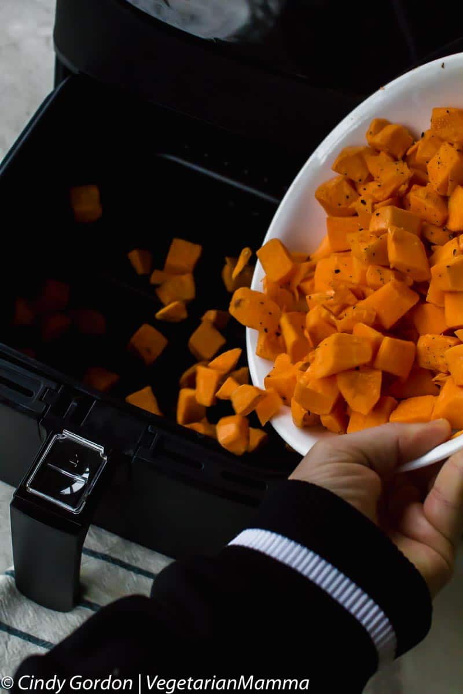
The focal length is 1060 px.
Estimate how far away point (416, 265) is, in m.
0.586
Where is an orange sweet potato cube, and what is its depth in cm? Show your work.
Pixel: (340, 354)
Endpoints: (310, 368), (369, 342)
Size in pixels = √((369 - 310)² + (368 - 342)²) = 64 px
Physical size ≈ 3.5 cm
Distance from the camera = focal length · physical size / size in pixels = 1060 · 3.5 / 64 = 58.0 cm
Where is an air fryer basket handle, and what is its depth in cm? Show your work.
Pixel: (55, 518)
Endpoints: (39, 603), (72, 434)
Size in pixels = √((72 - 39)² + (603 - 434)²) = 172 px
Physical size ≈ 9.8 cm
Distance from the camera = focal length · physical size / size in pixels = 1060 · 9.8 / 172 = 60.4 cm
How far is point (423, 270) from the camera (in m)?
0.590
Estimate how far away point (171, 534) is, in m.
0.675
